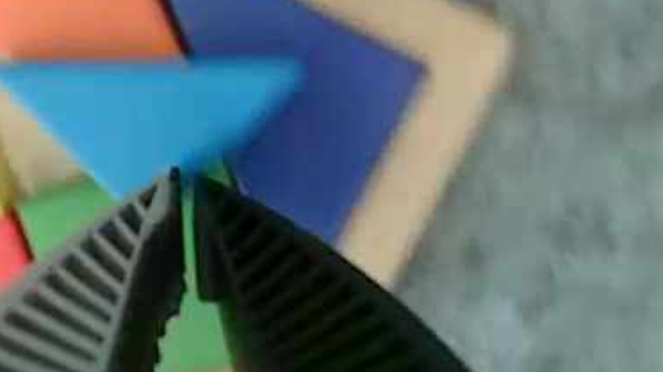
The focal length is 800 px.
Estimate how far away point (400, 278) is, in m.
0.14
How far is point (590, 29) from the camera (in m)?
0.13
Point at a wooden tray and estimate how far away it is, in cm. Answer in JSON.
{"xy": [457, 45], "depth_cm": 12.2}
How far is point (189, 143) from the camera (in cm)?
12.5
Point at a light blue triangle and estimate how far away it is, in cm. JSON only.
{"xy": [148, 113], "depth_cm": 12.5}
